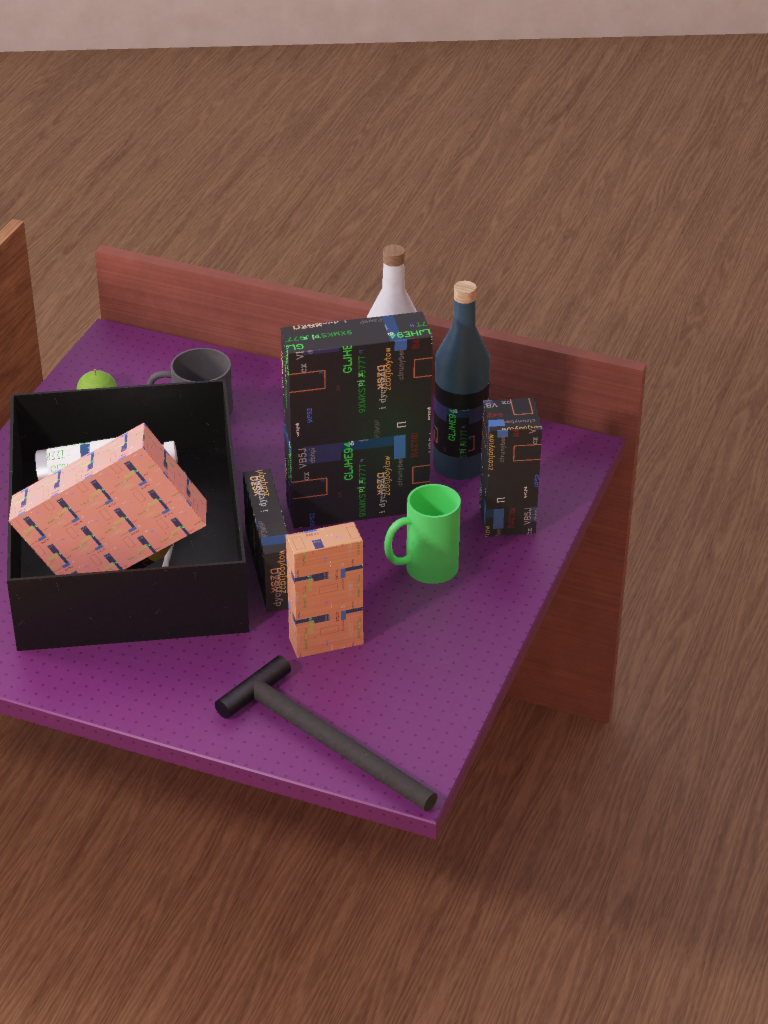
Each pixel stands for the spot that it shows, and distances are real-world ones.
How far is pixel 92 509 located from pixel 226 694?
29.2cm

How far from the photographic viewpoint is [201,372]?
10.346ft

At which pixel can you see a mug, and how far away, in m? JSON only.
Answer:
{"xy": [429, 534], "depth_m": 2.787}

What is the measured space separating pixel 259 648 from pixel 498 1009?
69.8 cm

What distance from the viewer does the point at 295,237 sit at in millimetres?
4655

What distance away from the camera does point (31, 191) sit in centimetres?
480.3

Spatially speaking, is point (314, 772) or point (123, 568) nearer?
point (314, 772)

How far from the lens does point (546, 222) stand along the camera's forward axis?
185.32 inches

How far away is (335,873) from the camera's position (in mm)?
3243

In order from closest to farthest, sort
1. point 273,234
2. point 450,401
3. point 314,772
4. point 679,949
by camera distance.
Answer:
1. point 314,772
2. point 450,401
3. point 679,949
4. point 273,234

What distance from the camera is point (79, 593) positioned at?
2687mm

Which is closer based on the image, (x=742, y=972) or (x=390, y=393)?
(x=390, y=393)

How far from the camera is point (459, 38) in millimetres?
5380

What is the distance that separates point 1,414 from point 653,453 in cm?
132.2

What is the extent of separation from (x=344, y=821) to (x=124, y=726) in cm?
77.3

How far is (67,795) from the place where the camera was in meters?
3.366

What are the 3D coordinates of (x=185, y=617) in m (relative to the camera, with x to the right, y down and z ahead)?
(-0.256, 0.136, 2.735)

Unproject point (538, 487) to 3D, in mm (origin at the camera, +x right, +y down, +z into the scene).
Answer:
(209, -33, 2870)

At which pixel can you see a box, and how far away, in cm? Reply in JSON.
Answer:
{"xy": [325, 589], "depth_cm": 266.8}
